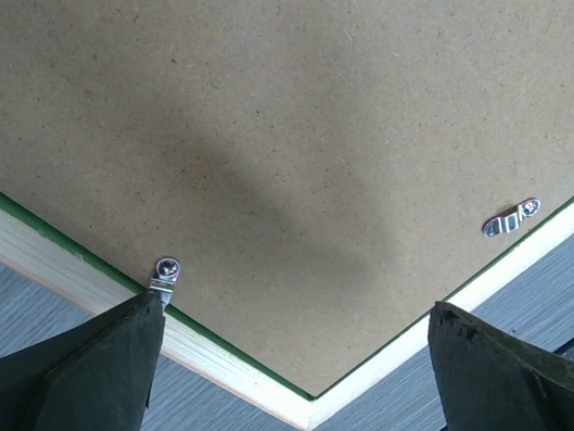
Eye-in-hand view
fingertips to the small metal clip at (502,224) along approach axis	3.7 cm
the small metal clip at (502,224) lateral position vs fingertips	right: 7.8 cm
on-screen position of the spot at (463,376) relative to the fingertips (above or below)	below
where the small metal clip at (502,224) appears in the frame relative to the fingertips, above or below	above
